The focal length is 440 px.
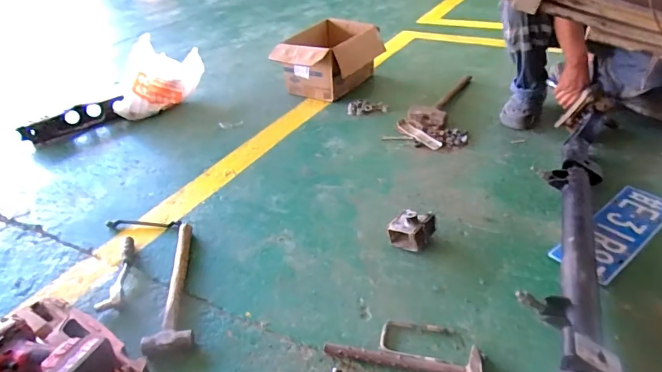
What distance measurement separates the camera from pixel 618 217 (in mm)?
1151

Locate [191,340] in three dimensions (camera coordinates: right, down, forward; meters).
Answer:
(-0.292, 0.323, 0.921)

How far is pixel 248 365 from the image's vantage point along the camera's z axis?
2.934 ft

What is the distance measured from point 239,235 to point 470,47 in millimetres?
1628

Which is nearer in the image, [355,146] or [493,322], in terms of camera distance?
[493,322]

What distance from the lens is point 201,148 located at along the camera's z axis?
160.0 centimetres

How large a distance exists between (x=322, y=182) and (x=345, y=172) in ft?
0.286

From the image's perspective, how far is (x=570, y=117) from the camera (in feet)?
4.702

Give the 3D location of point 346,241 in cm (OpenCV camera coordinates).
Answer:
(4.1, 14.7, 116.6)

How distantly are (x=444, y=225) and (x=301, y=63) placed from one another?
900mm

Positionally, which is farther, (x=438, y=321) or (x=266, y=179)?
(x=266, y=179)

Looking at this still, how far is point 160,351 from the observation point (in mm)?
887

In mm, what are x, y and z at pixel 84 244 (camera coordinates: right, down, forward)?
(-682, 163, 1219)

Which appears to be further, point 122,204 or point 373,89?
point 373,89

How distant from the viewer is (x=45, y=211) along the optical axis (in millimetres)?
1312

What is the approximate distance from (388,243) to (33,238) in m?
0.979

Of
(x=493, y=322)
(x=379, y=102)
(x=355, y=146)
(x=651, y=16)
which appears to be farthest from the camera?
(x=379, y=102)

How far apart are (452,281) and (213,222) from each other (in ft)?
2.163

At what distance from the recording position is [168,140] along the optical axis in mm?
1657

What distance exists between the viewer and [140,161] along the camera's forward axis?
1546mm

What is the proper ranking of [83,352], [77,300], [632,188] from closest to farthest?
[83,352], [77,300], [632,188]

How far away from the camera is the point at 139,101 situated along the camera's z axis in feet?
5.708

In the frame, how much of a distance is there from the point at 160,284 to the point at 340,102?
1.036 m
